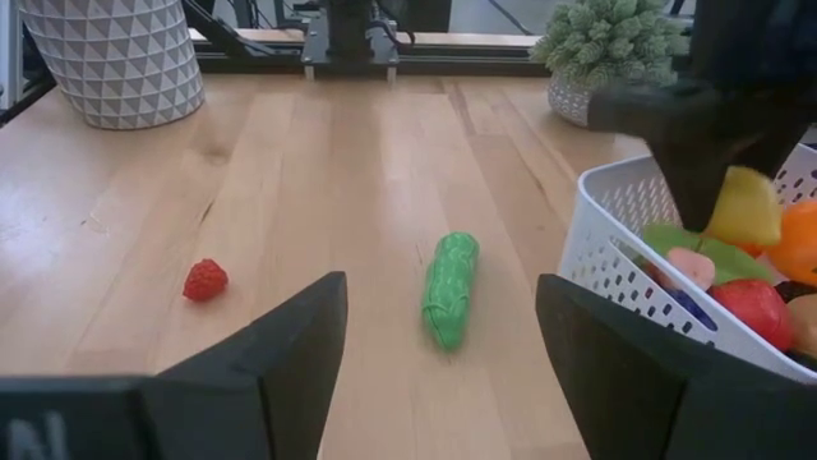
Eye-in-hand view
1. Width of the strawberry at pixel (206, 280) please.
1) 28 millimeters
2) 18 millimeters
1)
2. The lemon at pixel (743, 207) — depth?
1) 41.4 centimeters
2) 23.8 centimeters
2)
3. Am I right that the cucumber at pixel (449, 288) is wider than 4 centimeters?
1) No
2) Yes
1)
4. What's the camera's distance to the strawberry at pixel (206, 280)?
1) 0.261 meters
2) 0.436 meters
1)
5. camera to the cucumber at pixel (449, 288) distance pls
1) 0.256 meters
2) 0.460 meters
1)
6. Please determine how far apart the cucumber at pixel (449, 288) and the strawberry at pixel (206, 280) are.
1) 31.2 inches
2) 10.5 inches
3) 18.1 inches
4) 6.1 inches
4)
